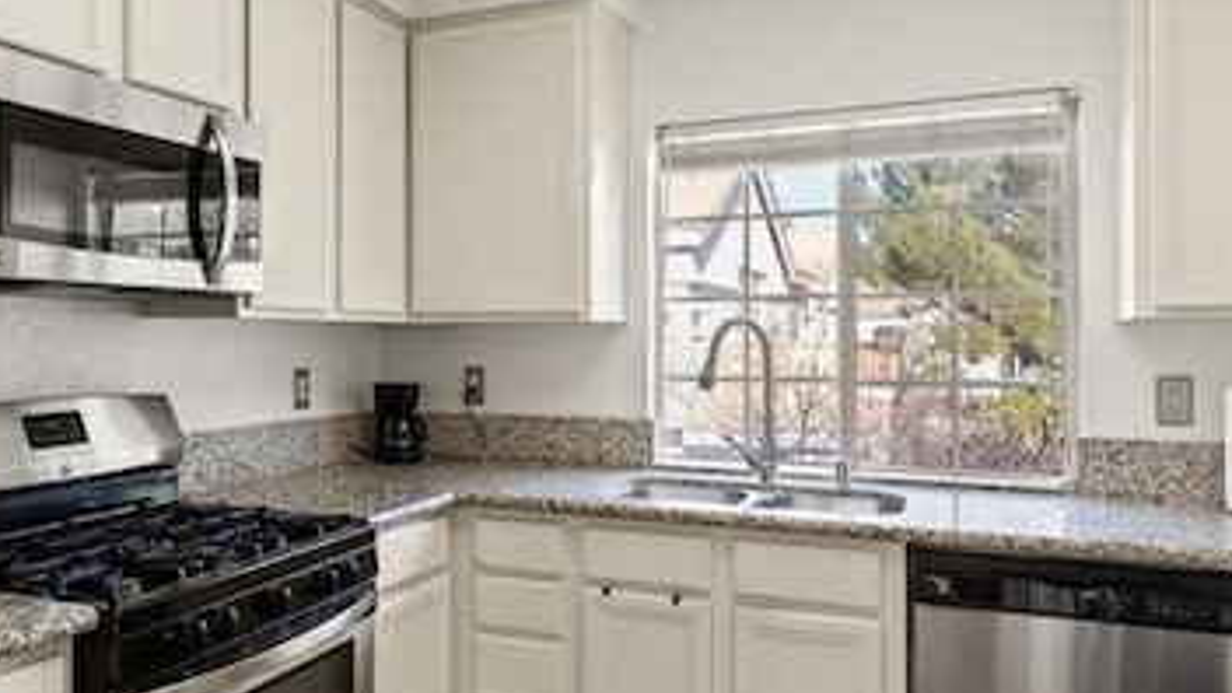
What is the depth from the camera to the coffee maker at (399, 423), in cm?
326.4
